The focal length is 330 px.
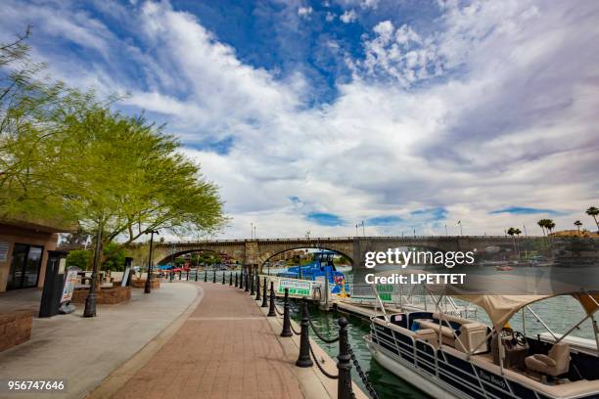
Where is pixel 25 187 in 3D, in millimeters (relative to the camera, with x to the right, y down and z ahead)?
(-5729, -256, 6906)

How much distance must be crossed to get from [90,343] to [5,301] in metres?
9.29

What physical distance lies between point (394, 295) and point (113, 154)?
18.1 meters

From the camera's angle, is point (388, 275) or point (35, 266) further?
point (35, 266)

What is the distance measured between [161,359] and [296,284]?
15097 millimetres

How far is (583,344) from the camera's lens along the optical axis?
770 centimetres

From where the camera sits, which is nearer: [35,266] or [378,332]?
[378,332]

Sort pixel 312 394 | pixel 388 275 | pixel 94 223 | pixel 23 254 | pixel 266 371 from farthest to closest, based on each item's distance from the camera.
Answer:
pixel 23 254, pixel 94 223, pixel 388 275, pixel 266 371, pixel 312 394

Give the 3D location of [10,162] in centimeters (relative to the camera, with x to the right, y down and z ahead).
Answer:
(-586, -74, 668)

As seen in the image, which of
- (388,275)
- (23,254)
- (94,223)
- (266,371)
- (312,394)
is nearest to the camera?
(312,394)

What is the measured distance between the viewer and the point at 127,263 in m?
18.8

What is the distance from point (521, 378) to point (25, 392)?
26.8ft

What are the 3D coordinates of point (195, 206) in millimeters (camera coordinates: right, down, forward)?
(-6090, 429, 19266)

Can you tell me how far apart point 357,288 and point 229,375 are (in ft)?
63.1

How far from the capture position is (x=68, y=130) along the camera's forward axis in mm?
7227

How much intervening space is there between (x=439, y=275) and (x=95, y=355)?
7.93m

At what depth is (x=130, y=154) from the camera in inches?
549

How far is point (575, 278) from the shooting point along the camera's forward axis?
5867 mm

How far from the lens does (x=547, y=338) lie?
7.78 m

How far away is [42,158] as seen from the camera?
261 inches

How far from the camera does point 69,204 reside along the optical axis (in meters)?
9.39

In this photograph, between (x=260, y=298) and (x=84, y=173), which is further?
(x=260, y=298)

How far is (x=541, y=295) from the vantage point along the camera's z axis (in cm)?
566
